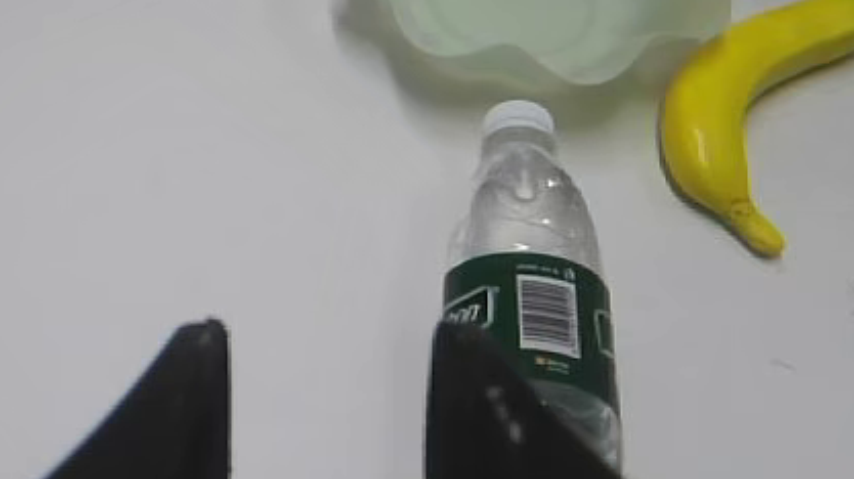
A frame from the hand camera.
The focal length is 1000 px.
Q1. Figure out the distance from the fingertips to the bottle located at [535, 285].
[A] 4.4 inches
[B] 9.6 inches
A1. [B] 9.6 inches

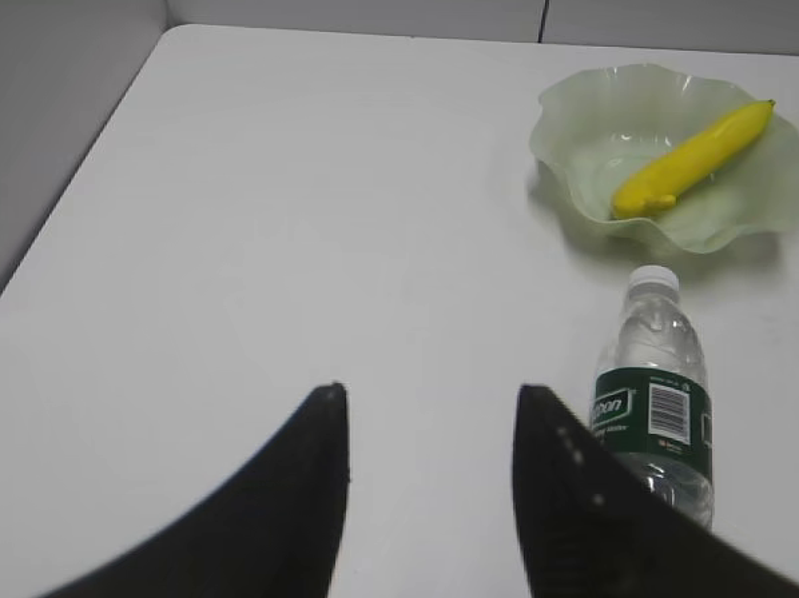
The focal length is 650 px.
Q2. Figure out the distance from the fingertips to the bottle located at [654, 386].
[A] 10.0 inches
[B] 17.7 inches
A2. [A] 10.0 inches

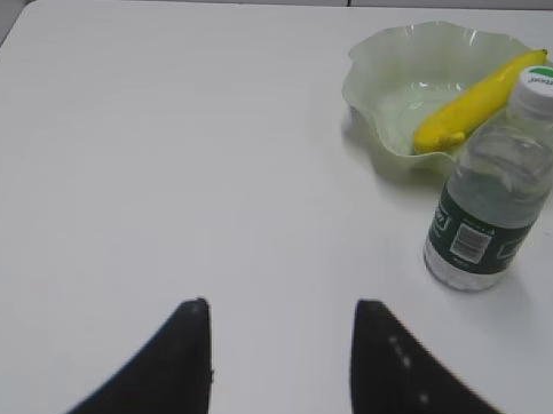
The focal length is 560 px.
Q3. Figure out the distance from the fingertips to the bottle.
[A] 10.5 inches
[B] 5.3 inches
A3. [A] 10.5 inches

